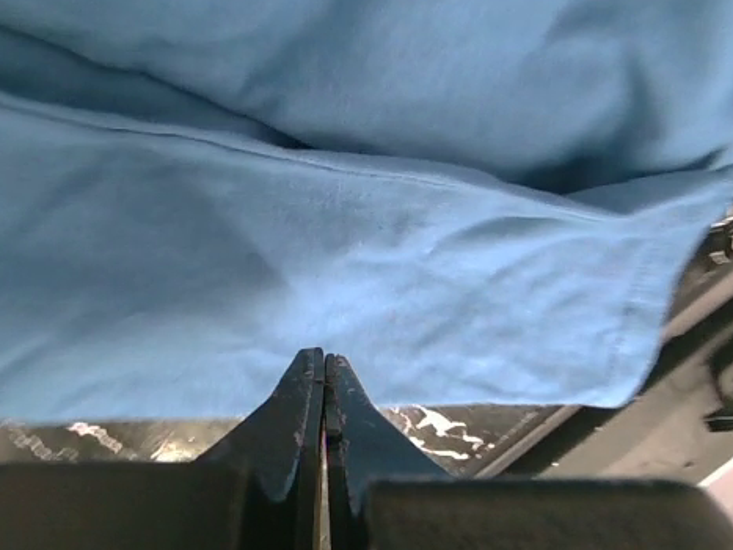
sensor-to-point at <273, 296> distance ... 18 cm.
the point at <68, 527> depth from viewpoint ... 3 cm.
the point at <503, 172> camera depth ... 19 cm.
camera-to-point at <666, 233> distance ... 21 cm.
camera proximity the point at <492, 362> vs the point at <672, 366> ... The point at <492, 362>.
